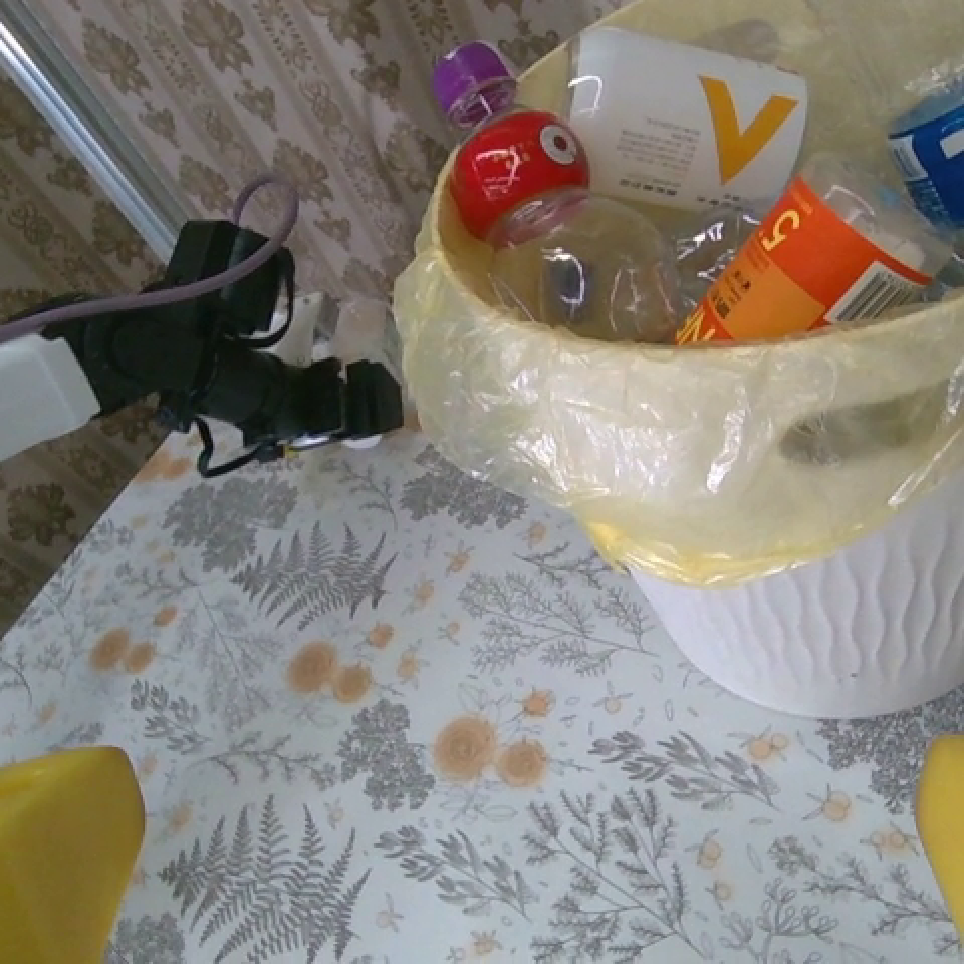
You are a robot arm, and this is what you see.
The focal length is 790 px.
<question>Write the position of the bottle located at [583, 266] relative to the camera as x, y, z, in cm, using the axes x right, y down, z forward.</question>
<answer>[2.5, -8.5, 31.1]</answer>
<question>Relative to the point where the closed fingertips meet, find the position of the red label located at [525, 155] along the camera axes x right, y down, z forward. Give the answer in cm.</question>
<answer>[0.1, -16.0, 20.6]</answer>
